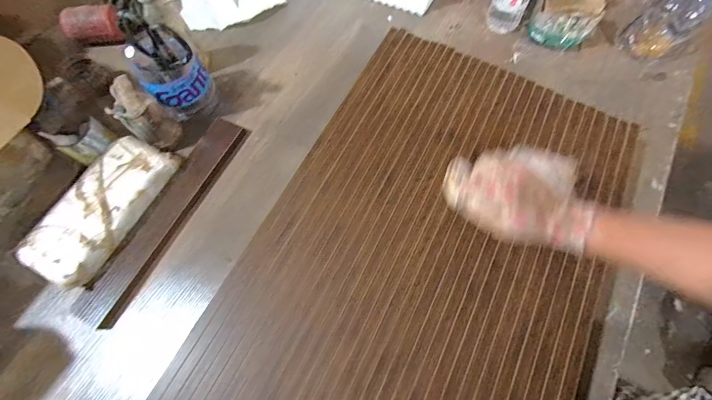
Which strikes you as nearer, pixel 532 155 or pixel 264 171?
pixel 532 155

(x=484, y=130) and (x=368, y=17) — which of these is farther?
(x=368, y=17)

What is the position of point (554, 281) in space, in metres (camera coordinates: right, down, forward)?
(0.242, 0.099, 0.385)

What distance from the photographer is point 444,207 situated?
1.417 feet

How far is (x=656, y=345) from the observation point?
3.802 feet

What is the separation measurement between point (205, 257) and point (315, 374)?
9.75 inches

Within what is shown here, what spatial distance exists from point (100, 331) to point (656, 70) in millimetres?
1023

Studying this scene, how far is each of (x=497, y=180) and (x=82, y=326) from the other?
61.1 cm

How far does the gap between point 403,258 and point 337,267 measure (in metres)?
0.086

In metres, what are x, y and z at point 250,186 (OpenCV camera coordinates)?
(-0.175, -0.022, 0.526)

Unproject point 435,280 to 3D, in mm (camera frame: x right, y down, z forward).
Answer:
(101, 102, 398)

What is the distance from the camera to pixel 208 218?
50.3 centimetres

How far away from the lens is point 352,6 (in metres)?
0.689

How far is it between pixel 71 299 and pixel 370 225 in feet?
1.608

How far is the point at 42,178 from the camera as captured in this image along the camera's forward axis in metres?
0.542

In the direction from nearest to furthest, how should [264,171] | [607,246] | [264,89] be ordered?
[607,246]
[264,171]
[264,89]

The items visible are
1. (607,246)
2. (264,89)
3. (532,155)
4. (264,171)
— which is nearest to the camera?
(607,246)

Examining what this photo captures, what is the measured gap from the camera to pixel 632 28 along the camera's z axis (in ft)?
1.892

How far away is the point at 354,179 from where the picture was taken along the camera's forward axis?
0.456m

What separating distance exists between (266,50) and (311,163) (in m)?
0.331

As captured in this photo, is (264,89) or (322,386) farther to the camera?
(264,89)

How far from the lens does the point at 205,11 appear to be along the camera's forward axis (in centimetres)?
70.5

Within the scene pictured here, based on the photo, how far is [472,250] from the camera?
1.344 ft
